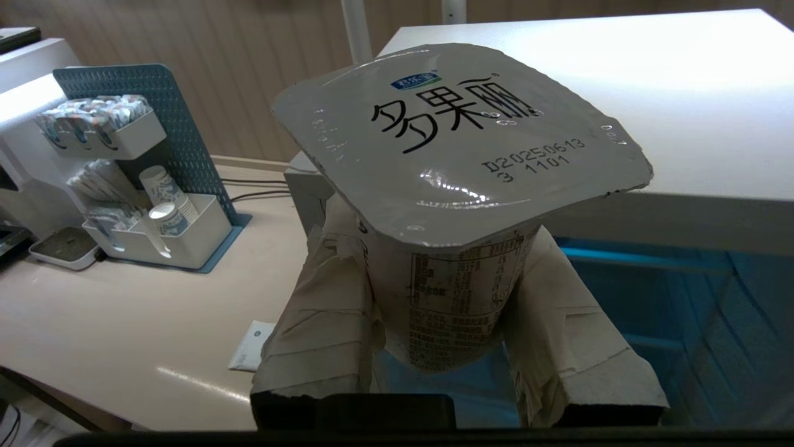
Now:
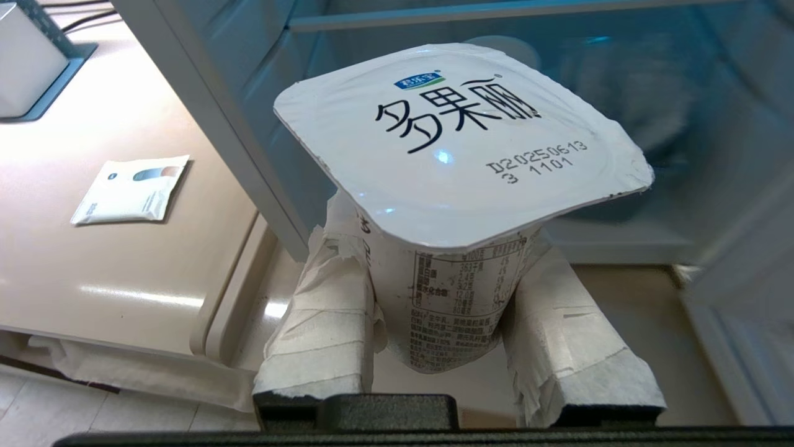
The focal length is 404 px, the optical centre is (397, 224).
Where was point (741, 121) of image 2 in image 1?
[683, 419]
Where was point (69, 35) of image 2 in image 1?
[235, 204]
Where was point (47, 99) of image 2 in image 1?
[217, 257]
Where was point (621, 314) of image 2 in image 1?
out of view
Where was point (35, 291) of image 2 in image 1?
[199, 416]
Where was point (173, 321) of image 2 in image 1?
out of view
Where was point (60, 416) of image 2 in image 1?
out of view
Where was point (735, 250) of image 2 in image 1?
out of view
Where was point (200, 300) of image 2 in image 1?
out of view
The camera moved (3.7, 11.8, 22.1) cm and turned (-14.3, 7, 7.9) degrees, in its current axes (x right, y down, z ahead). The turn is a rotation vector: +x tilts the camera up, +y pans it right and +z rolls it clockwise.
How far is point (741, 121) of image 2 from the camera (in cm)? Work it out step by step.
Match in image 1: (683, 419)
Lens distortion: small
With the camera's turn undone = (683, 419) rotated by (14.3, -7, -7.9) degrees = (612, 266)
Parallax in y = 266 - 121 = 145 px
Pixels from centre = 266 - 224 = 42 px
Depth = (focal length · move down - pixels from centre · move ahead) / parallax = (404 · 11.8 - 42 · 22.1) / 145 = (4767.2 - 928.2) / 145 = 3839 / 145 = 26.5 cm
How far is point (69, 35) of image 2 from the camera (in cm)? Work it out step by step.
Match in image 1: (235, 204)
Lens distortion: small
With the camera's turn undone = (235, 204) rotated by (14.3, -7, -7.9) degrees = (158, 124)
Parallax in x = 158 - 69 = 89 px
Pixels from centre = 158 - 397 = -239 px
Depth = (focal length · move right - pixels from centre · move ahead) / parallax = (404 · 3.7 - (-239) · 22.1) / 89 = (1494.8 - (-5281.9)) / 89 = 6776.7 / 89 = 76.1 cm
